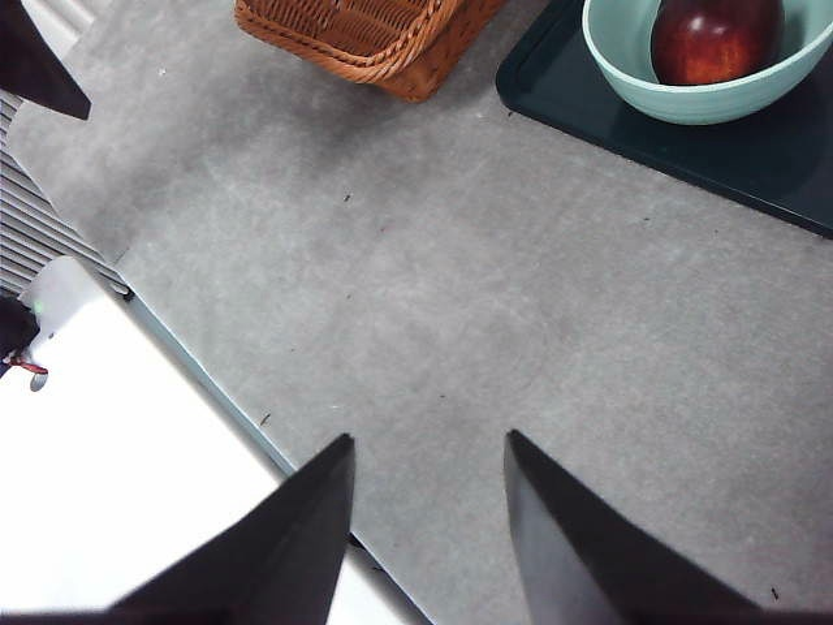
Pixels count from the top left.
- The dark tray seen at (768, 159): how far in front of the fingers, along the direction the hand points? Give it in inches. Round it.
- Estimated 8 inches.
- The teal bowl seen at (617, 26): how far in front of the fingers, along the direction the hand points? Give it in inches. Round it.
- Estimated 10 inches.
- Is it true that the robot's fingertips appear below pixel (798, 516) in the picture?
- No.
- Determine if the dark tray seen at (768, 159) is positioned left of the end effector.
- no
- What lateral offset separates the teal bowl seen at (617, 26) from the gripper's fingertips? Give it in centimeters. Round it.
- About 10 centimeters to the right, I think.
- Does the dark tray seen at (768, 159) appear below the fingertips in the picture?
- No.
